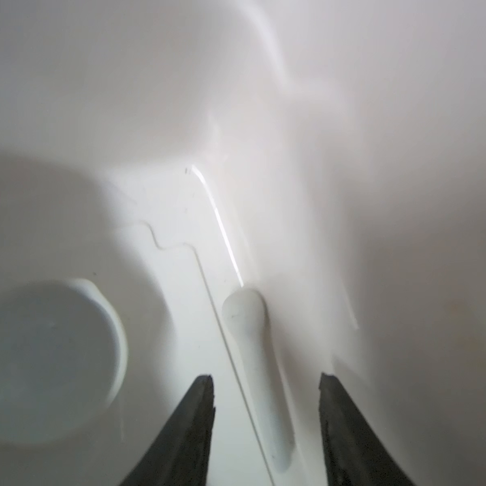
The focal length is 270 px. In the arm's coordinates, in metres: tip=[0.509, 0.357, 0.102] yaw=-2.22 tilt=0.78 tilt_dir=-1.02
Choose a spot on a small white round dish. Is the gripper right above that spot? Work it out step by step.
Small white round dish: pixel (41, 357)
Where the gripper would land: (220, 356)
Gap right in the picture ≈ -0.091 m
Gap up in the picture ≈ 0.005 m
Picture right, in the arm's axes = (cos(yaw), sin(yaw)) = (cos(-2.22), sin(-2.22)) = (-0.605, -0.797)
Picture up, in the arm's axes = (-sin(yaw), cos(yaw)) = (0.797, -0.605)
Move = gap right × picture right + gap up × picture up = -0.091 × (-0.605, -0.797) + 0.005 × (0.797, -0.605) = (0.059, 0.070) m
Goal = tip + move = (0.509, 0.357) + (0.059, 0.070) = (0.568, 0.427) m
Length of the move = √(0.059² + 0.070²) = 0.092 m
Lined up (within 0.02 m)? 0.092 ≥ 0.02, so no
